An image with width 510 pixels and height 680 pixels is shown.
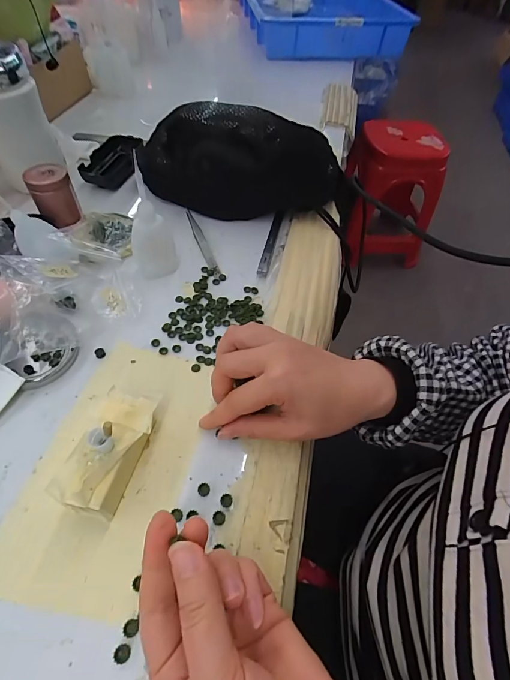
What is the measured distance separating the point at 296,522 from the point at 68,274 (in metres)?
0.307

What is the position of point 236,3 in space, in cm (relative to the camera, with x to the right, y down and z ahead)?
(-6.0, -110.7, 116.2)

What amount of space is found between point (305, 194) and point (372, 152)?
100.3 cm

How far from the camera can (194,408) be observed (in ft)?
0.980

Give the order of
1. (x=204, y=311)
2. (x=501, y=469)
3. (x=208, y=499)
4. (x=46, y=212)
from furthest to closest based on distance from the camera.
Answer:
(x=46, y=212) > (x=204, y=311) > (x=208, y=499) > (x=501, y=469)

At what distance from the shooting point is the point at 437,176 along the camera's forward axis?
4.333 feet

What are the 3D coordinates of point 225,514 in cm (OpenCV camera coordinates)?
(-2.1, 12.5, 25.3)

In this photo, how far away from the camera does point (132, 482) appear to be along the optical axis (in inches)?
10.36

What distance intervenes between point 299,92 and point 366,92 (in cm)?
168.3

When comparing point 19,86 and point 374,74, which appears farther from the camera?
point 374,74

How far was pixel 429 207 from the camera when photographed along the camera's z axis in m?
1.411

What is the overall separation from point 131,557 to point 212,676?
0.382ft

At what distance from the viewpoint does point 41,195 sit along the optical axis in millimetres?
387

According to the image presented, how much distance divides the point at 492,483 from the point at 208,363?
0.742 ft

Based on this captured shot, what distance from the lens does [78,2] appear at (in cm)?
83.3

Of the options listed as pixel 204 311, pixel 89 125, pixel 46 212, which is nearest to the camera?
pixel 204 311

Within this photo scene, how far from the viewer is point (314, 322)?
0.361m

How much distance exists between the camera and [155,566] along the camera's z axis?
0.556 ft

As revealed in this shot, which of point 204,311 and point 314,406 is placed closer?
point 314,406

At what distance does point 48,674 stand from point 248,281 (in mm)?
336

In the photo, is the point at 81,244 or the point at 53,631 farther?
the point at 81,244

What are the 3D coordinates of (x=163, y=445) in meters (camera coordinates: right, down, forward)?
(-0.073, 0.084, 0.280)

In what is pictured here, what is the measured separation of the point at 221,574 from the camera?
0.174 metres
